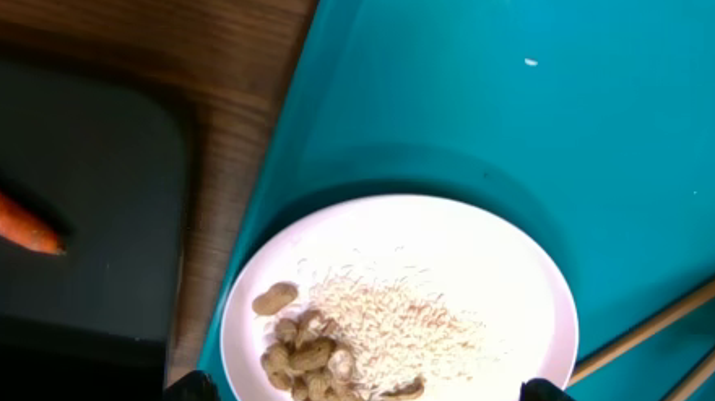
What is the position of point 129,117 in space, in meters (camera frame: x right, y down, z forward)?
(-0.105, -0.038, 0.246)

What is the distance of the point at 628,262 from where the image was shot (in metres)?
0.272

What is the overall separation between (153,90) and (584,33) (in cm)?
19.3

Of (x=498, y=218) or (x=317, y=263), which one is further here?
(x=317, y=263)

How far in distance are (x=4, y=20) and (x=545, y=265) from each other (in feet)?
0.883

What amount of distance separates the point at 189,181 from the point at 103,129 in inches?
1.77

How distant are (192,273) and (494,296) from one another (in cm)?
16.0

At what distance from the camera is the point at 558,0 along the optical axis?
221mm

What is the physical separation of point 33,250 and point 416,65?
0.710ft

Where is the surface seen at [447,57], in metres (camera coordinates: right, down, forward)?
(0.040, -0.062, 0.231)

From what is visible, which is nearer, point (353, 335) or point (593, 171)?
point (593, 171)

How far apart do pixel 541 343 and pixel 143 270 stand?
8.47 inches

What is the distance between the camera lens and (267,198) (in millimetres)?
255

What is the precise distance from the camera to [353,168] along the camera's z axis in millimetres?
253

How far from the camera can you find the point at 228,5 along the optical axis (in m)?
0.229

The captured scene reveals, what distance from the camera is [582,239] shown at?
267 mm

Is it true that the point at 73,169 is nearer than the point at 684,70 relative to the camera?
No

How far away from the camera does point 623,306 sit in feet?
0.929

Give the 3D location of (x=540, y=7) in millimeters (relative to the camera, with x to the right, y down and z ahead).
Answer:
(77, -82, 222)

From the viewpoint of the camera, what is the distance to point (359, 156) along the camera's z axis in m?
0.251

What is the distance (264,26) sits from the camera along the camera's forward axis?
23.2 cm
